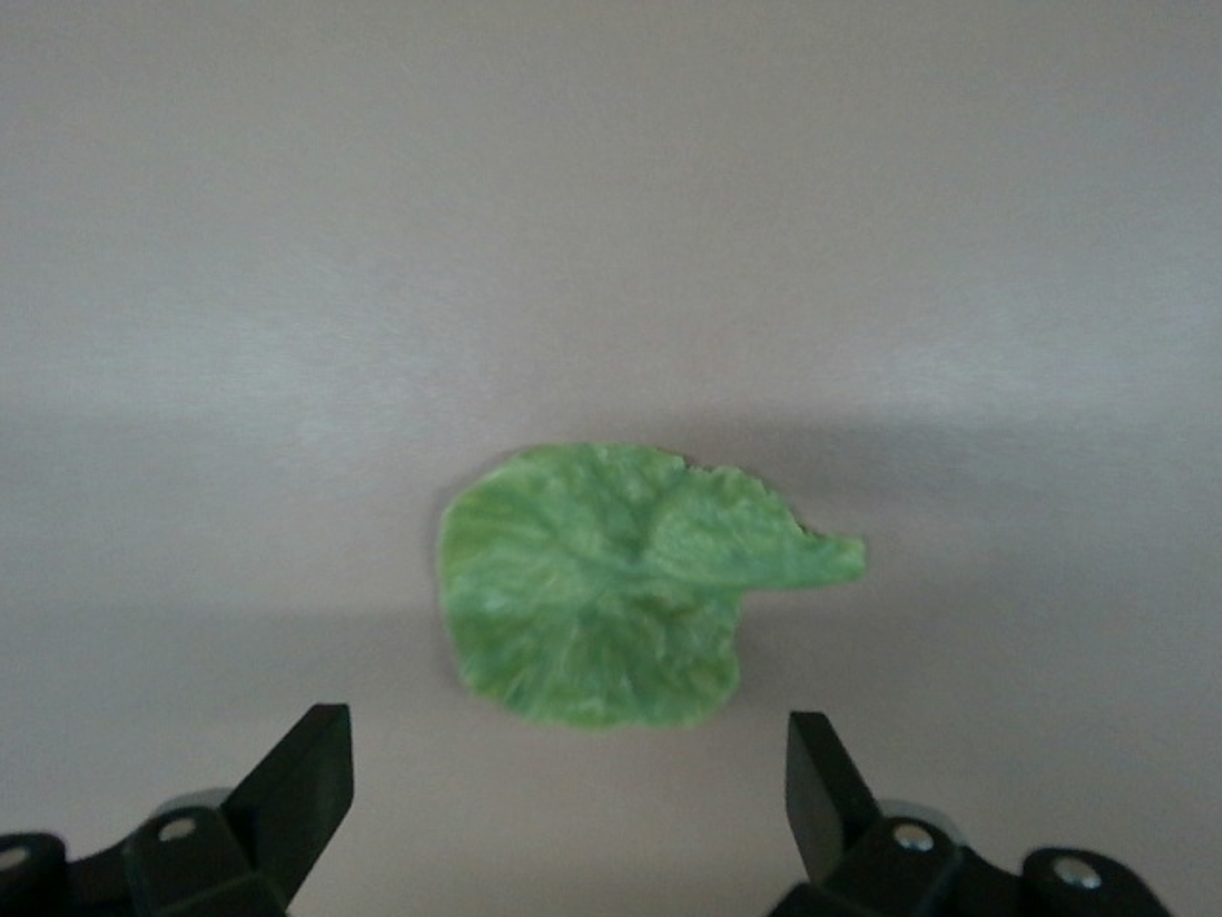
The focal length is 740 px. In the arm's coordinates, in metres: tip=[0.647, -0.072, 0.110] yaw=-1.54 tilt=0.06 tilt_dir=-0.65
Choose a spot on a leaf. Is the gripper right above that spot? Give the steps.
Leaf: at (600, 564)
Spot straight below the gripper: (578, 627)
Gap right in the picture ≈ 0.009 m
Gap up in the picture ≈ 0.024 m
Picture right, in the arm's axes = (cos(yaw), sin(yaw)) = (cos(-1.54), sin(-1.54)) = (0.031, -1.000)
Picture up, in the arm's axes = (-sin(yaw), cos(yaw)) = (1.000, 0.031)
Move = gap right * picture right + gap up * picture up = 0.009 * (0.031, -1.000) + 0.024 * (1.000, 0.031) = (0.024, -0.008) m
Target = tip + move = (0.647, -0.072) + (0.024, -0.008) = (0.671, -0.080) m
Distance to move = sqrt(0.024^2 + (-0.008)^2) = 0.025 m
Lined up (within 0.02 m)? 0.025 >= 0.02, so no
